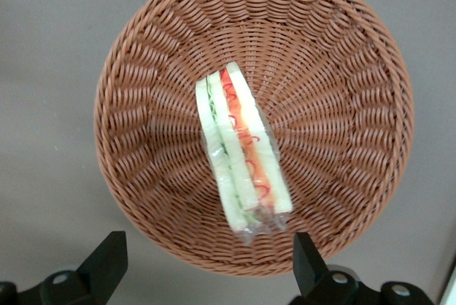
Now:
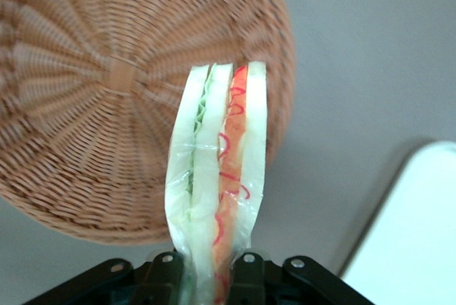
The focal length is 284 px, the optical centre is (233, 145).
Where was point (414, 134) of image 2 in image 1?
out of view
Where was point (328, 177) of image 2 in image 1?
[435, 181]
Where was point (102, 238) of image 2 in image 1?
[263, 271]
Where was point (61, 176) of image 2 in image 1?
[208, 224]
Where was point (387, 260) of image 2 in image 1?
out of view
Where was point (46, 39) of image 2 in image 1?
[181, 112]
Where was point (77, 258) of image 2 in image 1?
[220, 291]
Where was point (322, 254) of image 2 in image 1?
[438, 249]
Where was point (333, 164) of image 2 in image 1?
[438, 170]
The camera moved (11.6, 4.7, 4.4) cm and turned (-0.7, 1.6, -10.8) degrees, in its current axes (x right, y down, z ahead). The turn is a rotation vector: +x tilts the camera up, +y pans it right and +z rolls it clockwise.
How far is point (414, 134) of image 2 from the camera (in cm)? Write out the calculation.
Match in image 1: out of view, so can't triangulate
Depth by eye ~ 27.5 cm
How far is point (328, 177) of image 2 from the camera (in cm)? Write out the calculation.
Match in image 1: (435, 181)
Lens distortion: small
With the camera's turn undone = (435, 181) rotated by (0.7, -1.6, 10.8) degrees = (413, 213)
Shift in x = 413 - 328 = 85 px
Pixels from centre = 413 - 233 = 180 px
Depth = (focal length * move right - pixels from centre * move ahead) / shift = (284 * 11.6 - 180 * 4.4) / 85 = (3294.4 - 792) / 85 = 2502.4 / 85 = 29.4 cm
